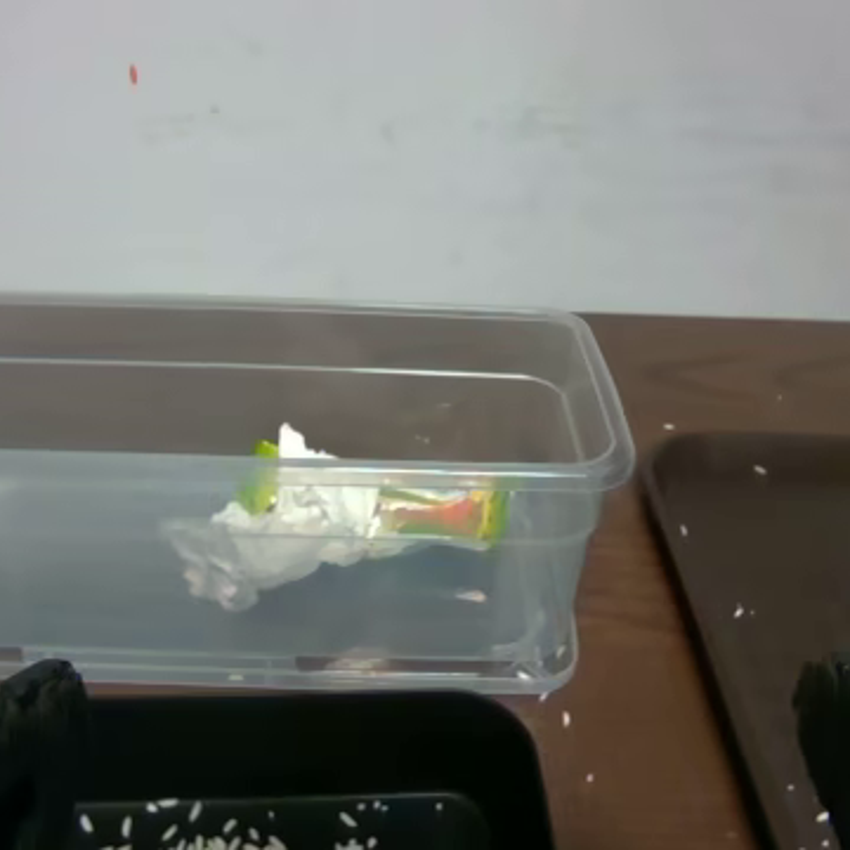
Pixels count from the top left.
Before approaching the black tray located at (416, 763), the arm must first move 0.7cm to the left and 14.0cm down.
